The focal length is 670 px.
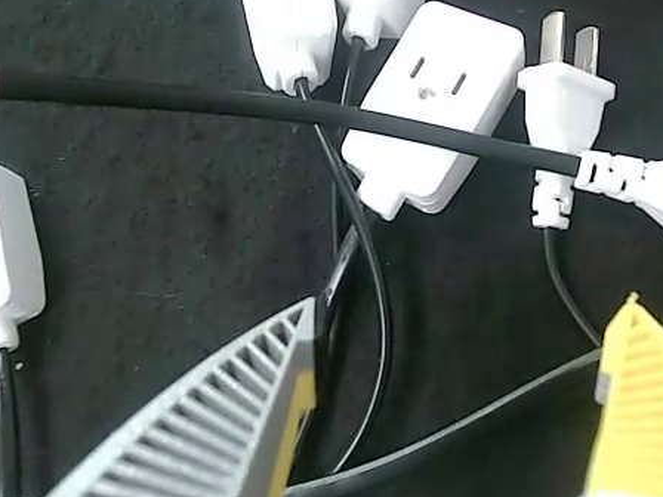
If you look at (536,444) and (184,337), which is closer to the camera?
(536,444)

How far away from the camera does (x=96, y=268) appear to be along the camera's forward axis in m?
0.198

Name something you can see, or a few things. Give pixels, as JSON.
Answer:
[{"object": "cables", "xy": [271, 107]}]

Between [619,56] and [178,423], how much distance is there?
0.469 feet

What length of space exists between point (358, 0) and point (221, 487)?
13.1 cm

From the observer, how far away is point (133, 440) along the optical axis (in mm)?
90

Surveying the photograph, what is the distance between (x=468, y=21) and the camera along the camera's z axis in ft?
0.542

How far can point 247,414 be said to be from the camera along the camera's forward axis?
0.095 m

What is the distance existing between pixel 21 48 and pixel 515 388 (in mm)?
192

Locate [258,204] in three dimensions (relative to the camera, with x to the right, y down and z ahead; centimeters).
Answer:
(-2.0, -1.2, 18.9)

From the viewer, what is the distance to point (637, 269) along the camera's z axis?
15.7cm

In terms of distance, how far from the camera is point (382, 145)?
0.540ft

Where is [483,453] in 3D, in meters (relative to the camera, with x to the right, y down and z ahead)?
(0.035, 0.047, 0.157)

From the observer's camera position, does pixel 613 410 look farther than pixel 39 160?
No

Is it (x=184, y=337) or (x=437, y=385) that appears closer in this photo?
(x=437, y=385)

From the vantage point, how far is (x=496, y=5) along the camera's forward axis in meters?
0.184

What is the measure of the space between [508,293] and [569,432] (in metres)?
0.033

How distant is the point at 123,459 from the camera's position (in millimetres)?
87
